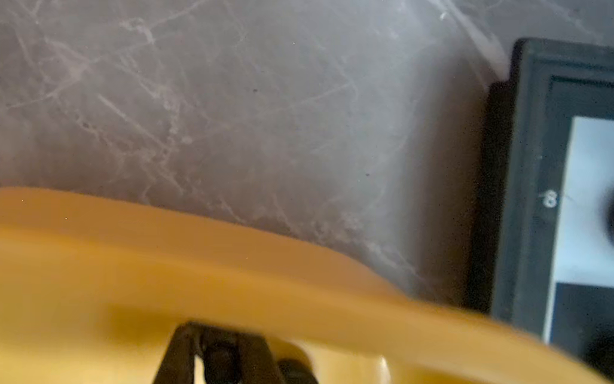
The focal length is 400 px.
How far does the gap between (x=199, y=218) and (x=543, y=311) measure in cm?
8.3

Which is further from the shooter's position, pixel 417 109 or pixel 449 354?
pixel 417 109

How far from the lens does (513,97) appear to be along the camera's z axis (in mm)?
101

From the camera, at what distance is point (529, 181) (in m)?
0.105

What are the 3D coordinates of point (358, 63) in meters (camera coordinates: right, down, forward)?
(0.013, -0.033, 0.111)

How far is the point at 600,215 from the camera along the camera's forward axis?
11.2cm

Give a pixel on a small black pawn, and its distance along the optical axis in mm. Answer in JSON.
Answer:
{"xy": [221, 372], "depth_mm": 94}

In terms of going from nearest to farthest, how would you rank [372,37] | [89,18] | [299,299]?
[299,299], [89,18], [372,37]

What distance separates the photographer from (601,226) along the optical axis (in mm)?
113

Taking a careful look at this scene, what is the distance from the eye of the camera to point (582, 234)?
11.2 cm

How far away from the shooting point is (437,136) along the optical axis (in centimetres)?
12.0

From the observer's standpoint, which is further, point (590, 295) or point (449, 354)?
point (590, 295)

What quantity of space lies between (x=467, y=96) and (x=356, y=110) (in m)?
0.031

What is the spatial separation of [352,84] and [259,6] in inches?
1.26

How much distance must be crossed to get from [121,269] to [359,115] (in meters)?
0.084

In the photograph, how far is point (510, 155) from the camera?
10.3cm

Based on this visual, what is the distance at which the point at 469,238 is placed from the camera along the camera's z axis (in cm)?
12.7

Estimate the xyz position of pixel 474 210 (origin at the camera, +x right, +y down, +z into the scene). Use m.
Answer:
(0.043, 0.003, 0.124)
